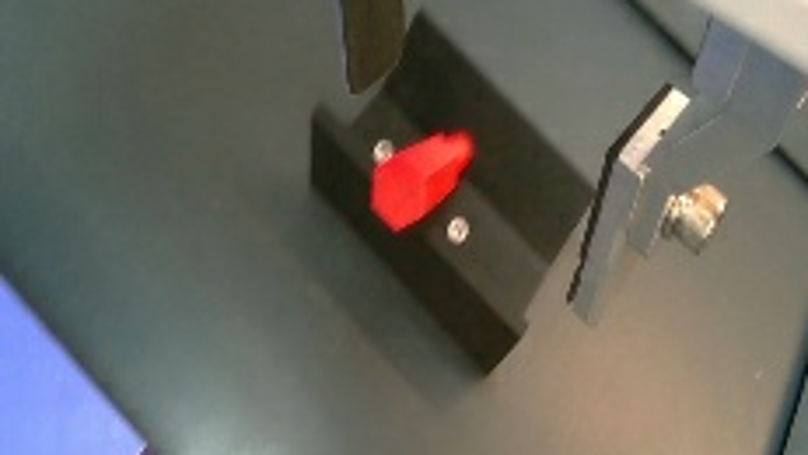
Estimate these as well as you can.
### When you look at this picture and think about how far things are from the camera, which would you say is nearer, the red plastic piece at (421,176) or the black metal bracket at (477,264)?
The red plastic piece

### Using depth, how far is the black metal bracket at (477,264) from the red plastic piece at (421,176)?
About 9.2 centimetres

